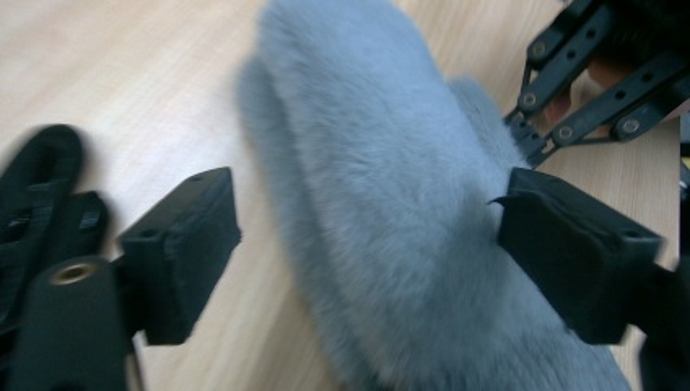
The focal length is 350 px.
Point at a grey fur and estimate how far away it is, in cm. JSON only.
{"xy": [386, 152], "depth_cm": 11.5}
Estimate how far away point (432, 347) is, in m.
0.098
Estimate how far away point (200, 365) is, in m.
0.133
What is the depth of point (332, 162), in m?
0.116
